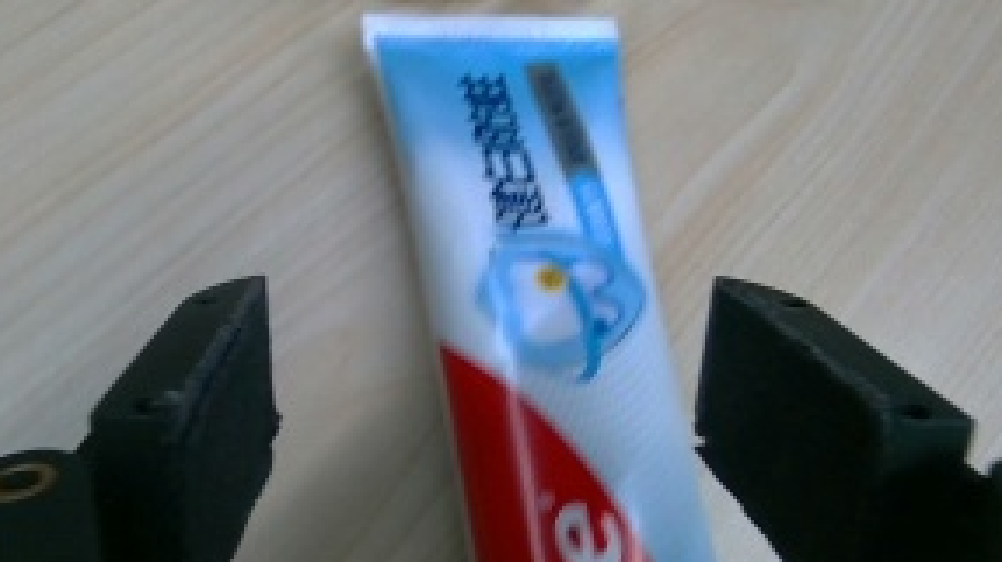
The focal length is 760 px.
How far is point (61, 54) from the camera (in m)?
0.169
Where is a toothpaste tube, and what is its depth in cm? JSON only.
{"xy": [595, 560], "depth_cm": 11.3}
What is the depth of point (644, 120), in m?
0.176
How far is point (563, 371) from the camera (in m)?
0.126
